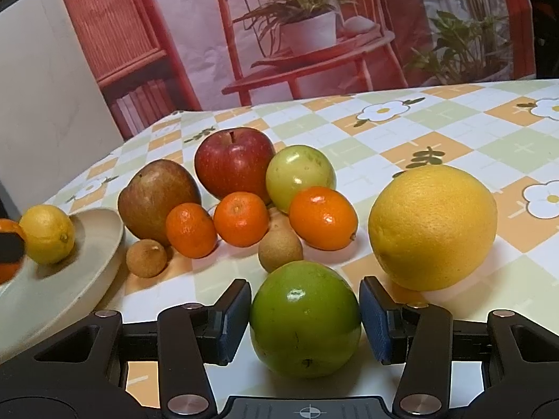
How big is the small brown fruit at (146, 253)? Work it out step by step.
Physical size ≈ 2.8 cm
Edges: (146, 239), (146, 278)
Size in the image = 278 − 239 = 39 px
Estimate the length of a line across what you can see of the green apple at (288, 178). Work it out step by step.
Physical size ≈ 4.7 cm
Edges: (267, 190), (327, 159)
Size in the image = √((327 − 267)² + (190 − 159)²) = 68 px
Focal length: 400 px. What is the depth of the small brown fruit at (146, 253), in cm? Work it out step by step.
Distance from the camera = focal length × physical size ÷ size in the image = 400 × 2.8 ÷ 39 = 28.7 cm
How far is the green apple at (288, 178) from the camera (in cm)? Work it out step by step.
Distance from the camera = focal length × physical size ÷ size in the image = 400 × 4.7 ÷ 68 = 27.6 cm
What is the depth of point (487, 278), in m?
0.184
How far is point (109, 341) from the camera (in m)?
0.078
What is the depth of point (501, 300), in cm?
16.9
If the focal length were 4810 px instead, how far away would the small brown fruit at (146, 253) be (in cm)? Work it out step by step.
Distance from the camera = focal length × physical size ÷ size in the image = 4810 × 2.8 ÷ 39 = 345.3 cm
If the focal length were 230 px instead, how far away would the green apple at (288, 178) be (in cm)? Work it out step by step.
Distance from the camera = focal length × physical size ÷ size in the image = 230 × 4.7 ÷ 68 = 15.9 cm
